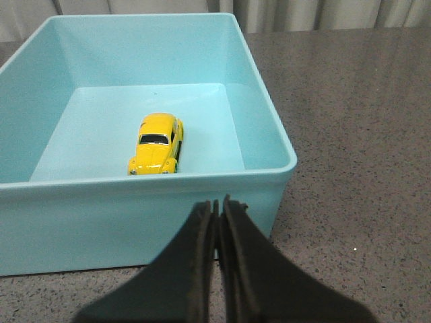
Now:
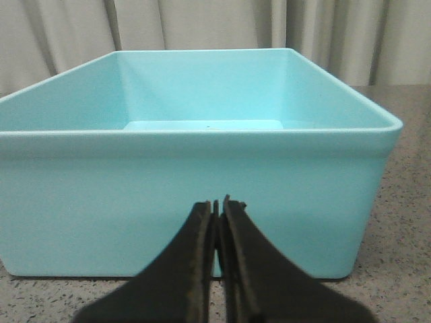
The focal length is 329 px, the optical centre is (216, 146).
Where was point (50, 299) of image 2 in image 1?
[28, 293]
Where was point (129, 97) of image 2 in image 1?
[72, 64]
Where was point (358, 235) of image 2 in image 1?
[267, 230]
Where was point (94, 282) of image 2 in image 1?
[63, 275]
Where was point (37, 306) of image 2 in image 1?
[18, 301]
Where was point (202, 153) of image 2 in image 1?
[140, 194]
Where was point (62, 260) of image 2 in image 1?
[33, 264]
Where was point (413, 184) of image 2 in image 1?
[327, 156]
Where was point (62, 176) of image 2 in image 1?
[22, 215]
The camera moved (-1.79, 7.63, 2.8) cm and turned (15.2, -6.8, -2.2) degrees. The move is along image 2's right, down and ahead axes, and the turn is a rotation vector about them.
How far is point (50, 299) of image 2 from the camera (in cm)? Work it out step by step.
Match in image 1: (28, 293)
Lens distortion: small
Corrected for the turn = (28, 293) rotated by (-15.2, 6.8, 2.2) degrees = (43, 392)
Parallax in y = 392 - 299 = 93 px
Pixels from centre = 392 - 146 = 246 px
Depth = (focal length * move down - pixels from centre * move ahead) / parallax = (329 * 7.63 - 246 * 2.8) / 93 = (2510.27 - 688.8) / 93 = 1821.47 / 93 = 19.6 cm
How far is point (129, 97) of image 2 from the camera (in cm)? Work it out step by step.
Match in image 1: (72, 64)
Lens distortion: small
Corrected for the turn = (72, 64) rotated by (-15.2, 6.8, 2.2) degrees = (122, 150)
Parallax in y = 150 - 97 = 53 px
Pixels from centre = 150 - 146 = 4 px
Depth = (focal length * move down - pixels from centre * move ahead) / parallax = (329 * 7.63 - 4 * 2.8) / 53 = (2510.27 - 11.2) / 53 = 2499.07 / 53 = 47.2 cm
